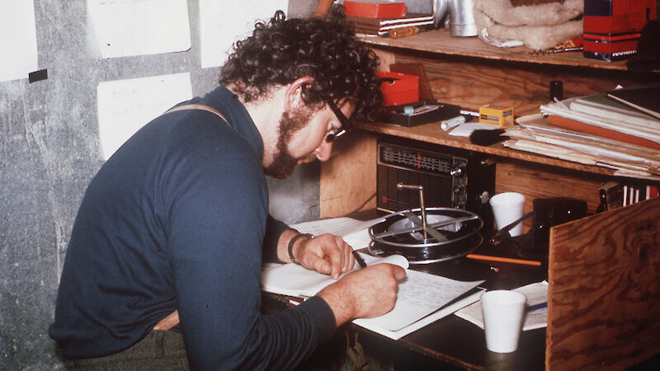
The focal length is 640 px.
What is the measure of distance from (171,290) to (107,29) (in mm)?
789

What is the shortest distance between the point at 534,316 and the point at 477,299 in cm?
14

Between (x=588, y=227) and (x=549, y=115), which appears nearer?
(x=588, y=227)

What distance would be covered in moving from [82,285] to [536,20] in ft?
4.27

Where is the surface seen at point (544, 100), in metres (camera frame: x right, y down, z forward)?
(0.68, -0.27, 2.01)

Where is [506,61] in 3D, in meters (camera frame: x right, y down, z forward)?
(0.58, -0.41, 2.09)

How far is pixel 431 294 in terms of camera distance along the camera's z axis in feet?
4.99

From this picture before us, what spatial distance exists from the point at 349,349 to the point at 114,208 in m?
0.73

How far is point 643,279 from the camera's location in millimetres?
1355

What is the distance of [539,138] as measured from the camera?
1668 millimetres

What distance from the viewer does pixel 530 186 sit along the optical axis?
2.12m

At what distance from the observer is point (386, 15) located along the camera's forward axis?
81.7 inches

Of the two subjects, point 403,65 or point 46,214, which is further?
point 403,65

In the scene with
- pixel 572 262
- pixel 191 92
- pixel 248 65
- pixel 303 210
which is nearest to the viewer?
pixel 572 262

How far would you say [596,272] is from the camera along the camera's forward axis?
1.25m

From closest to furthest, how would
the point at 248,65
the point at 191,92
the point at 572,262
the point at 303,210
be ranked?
1. the point at 572,262
2. the point at 248,65
3. the point at 191,92
4. the point at 303,210

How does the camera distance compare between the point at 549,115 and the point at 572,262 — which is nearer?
the point at 572,262

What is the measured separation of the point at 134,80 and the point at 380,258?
0.86 metres

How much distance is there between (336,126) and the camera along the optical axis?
156 centimetres

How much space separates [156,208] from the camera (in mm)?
1198

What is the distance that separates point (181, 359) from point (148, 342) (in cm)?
9

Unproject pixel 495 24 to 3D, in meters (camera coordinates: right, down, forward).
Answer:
(0.47, -0.46, 1.81)

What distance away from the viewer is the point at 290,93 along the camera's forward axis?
1455mm
